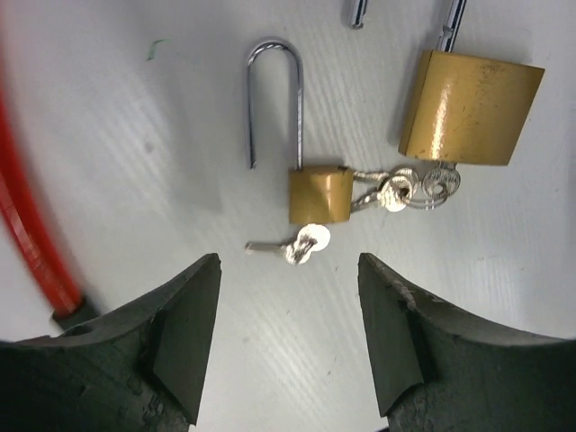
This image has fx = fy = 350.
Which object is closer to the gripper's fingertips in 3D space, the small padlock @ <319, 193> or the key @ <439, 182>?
the small padlock
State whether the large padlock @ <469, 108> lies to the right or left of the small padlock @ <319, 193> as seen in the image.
right
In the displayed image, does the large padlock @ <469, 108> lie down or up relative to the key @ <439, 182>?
up
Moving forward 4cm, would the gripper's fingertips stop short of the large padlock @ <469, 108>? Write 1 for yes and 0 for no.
1
